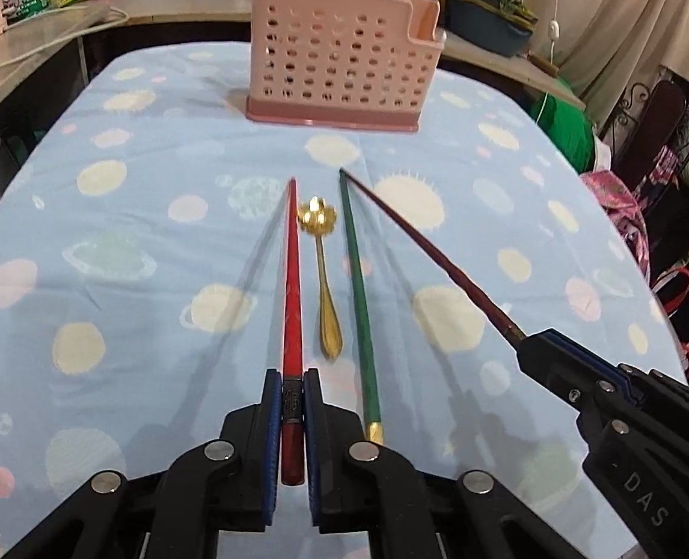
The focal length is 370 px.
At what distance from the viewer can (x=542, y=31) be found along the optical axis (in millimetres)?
839

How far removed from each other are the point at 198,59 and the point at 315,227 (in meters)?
0.360

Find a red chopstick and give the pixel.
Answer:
(293, 278)

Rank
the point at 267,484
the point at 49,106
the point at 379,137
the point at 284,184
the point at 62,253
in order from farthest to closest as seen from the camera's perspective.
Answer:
the point at 49,106
the point at 379,137
the point at 284,184
the point at 62,253
the point at 267,484

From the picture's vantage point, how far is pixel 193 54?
0.428 m

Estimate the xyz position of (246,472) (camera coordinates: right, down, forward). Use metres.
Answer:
(-0.021, 0.044, 0.073)

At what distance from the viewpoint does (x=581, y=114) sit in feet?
2.857

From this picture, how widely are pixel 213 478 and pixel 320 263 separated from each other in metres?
0.184

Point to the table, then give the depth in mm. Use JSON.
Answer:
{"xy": [111, 266], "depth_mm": 204}

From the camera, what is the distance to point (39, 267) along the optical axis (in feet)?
0.615

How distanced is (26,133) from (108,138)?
358mm

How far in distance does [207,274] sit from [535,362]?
190 millimetres

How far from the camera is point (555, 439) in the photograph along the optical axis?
0.662ft

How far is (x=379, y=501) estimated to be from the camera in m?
0.064

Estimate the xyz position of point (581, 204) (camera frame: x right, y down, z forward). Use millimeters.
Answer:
(305, -93, 393)

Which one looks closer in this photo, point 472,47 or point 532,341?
point 532,341

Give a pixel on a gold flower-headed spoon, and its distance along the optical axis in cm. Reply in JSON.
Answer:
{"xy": [326, 278], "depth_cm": 23.7}

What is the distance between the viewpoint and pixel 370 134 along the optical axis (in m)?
0.353

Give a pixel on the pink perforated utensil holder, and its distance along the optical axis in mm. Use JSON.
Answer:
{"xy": [342, 62], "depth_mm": 297}

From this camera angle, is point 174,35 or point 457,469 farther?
point 174,35

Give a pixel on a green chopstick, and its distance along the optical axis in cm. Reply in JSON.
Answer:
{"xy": [361, 302], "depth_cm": 23.0}

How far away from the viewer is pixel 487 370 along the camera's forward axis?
22.3 centimetres
